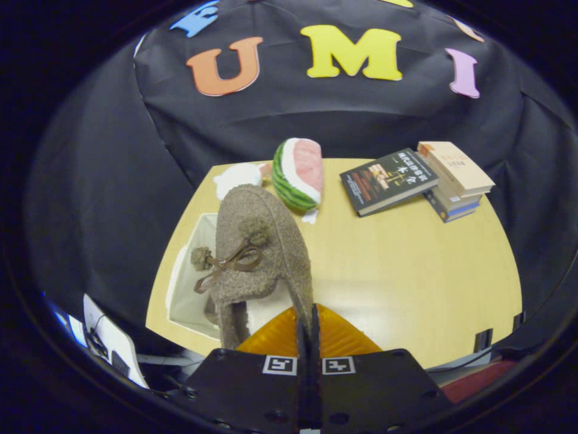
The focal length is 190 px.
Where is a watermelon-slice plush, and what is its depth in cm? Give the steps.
Location: (298, 170)
Opposite edges: (272, 174), (323, 174)
Span in the image = 323 - 272 = 51 px
True span ≈ 14.2 cm
Depth = focal length × true span / span in the image = 190 × 14.2 / 51 = 52.9 cm
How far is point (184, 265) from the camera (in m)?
0.32
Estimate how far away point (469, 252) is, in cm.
41.6
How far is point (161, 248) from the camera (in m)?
0.76
